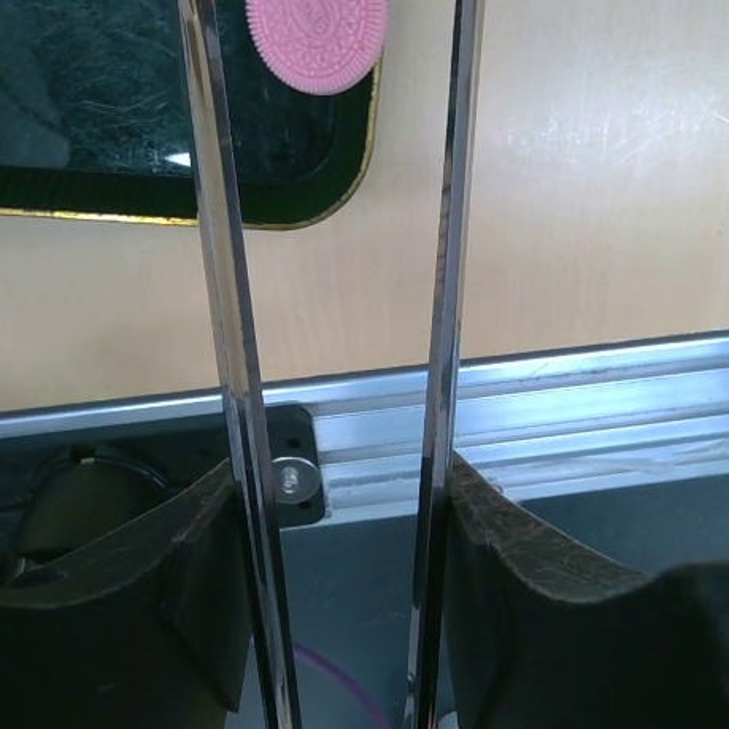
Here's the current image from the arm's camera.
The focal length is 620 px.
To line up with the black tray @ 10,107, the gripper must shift left.
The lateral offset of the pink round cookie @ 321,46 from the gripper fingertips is 0.4 inches to the left.
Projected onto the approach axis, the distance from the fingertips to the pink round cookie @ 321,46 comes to 4.4 inches.
